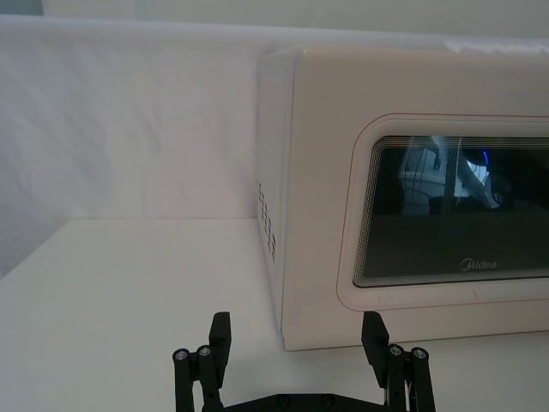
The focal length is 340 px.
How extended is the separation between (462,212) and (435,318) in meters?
0.104

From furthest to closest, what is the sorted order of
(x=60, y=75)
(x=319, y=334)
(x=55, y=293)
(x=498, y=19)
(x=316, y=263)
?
1. (x=498, y=19)
2. (x=60, y=75)
3. (x=55, y=293)
4. (x=319, y=334)
5. (x=316, y=263)

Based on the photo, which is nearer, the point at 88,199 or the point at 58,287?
the point at 58,287

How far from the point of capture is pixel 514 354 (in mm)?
320

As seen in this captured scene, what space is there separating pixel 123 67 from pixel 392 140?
1.332ft

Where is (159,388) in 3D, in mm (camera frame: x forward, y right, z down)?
(284, -99, 154)

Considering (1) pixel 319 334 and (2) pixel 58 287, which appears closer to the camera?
(1) pixel 319 334

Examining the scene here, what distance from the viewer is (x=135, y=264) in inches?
17.32

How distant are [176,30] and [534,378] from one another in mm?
557

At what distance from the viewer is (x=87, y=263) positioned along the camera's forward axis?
436 millimetres

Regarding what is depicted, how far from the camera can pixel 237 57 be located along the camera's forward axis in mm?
480

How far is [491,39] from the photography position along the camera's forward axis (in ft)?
1.719

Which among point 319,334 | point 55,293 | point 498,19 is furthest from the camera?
point 498,19

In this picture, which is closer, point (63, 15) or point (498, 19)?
point (63, 15)

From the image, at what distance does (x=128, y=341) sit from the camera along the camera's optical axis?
327 mm

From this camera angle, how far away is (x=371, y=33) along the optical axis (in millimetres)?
501

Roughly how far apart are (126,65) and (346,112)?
0.384 m

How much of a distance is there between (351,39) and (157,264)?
1.370ft

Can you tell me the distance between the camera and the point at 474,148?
24.3 cm

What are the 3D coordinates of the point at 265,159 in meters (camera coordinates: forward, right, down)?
(0.403, -0.014, -0.055)

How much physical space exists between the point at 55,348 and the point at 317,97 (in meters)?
0.322

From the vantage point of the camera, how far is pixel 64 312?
1.164ft

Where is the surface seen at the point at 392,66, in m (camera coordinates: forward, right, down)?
(0.206, 0.070, -0.085)
